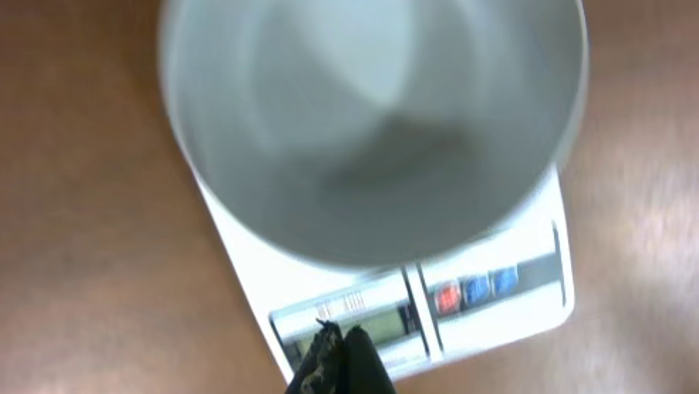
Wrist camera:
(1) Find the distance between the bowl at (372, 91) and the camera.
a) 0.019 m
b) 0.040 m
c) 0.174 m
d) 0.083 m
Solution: c
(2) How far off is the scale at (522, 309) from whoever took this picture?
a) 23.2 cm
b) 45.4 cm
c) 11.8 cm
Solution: a
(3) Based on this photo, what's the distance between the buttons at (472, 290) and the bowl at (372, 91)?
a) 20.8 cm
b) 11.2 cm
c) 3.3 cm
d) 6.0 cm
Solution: b
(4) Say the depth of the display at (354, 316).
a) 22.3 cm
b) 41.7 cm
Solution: a
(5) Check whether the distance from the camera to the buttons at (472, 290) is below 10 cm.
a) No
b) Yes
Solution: a
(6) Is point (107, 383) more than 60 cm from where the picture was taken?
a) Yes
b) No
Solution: b
